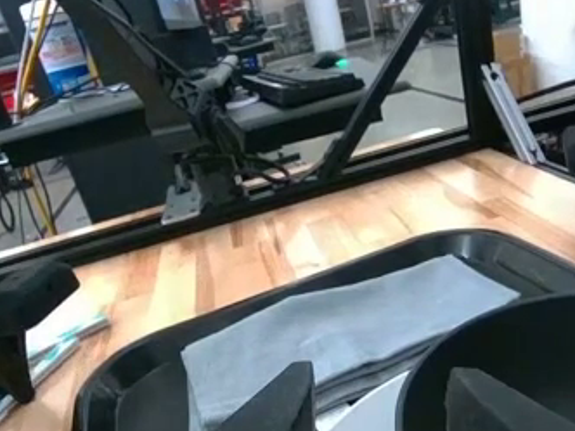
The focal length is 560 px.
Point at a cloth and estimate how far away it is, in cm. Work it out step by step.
Position in the image: (357, 328)
Edge pixels: (189, 385), (516, 297)
Span in pixels = √((516 − 189)² + (385 − 297)²) = 339 px
Physical span ≈ 23.7 cm
Depth = focal length × physical span ÷ span in pixels = 560 × 23.7 ÷ 339 = 39.2 cm
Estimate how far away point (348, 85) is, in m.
0.98
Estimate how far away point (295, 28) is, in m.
3.94
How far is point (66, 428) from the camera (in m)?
0.40
